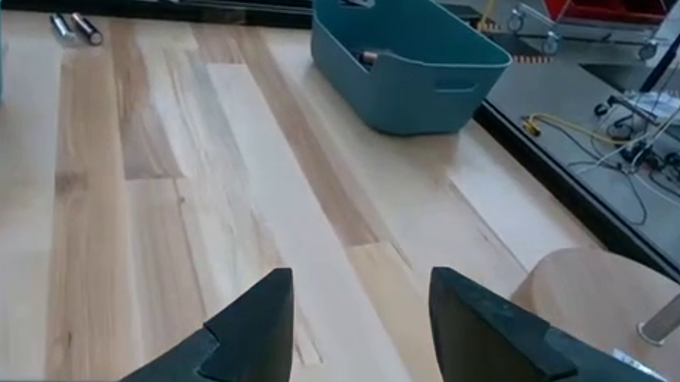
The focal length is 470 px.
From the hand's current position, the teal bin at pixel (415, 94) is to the right.
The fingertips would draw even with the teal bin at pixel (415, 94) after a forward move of 31.7cm.
